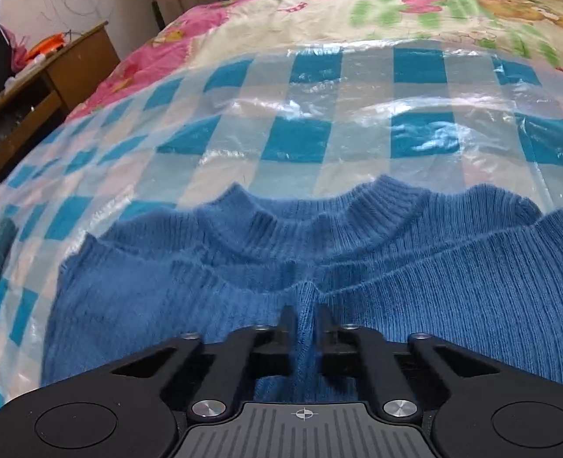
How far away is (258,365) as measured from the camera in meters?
0.088

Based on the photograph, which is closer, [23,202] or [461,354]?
[461,354]

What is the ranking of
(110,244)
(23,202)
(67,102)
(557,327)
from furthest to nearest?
(67,102) > (23,202) > (110,244) > (557,327)

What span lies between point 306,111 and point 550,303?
25.9cm

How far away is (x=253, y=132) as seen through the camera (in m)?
0.297

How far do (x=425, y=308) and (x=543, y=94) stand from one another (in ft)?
0.876

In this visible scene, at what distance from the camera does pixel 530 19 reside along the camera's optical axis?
385 millimetres

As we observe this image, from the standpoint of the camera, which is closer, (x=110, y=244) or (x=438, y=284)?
(x=438, y=284)

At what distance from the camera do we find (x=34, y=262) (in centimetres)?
26.8

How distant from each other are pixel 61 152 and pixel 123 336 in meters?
0.459

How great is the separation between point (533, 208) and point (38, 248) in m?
0.420

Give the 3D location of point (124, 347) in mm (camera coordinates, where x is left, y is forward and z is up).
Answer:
(82, 148, -60)

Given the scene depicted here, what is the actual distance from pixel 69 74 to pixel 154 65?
72.9 centimetres

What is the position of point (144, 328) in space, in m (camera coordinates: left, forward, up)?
(0.071, 0.151, -0.050)

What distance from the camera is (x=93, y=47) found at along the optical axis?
3.445 feet

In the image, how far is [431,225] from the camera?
0.568ft

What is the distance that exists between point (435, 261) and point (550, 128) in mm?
190

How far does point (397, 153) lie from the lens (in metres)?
0.235

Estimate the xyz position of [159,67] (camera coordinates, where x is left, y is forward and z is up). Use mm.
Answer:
(258, 586, 333)

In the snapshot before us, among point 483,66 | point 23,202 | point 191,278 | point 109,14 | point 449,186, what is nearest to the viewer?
point 191,278

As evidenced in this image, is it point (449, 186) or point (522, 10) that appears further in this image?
point (522, 10)

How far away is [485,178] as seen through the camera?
191 mm

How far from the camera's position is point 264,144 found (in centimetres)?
28.5
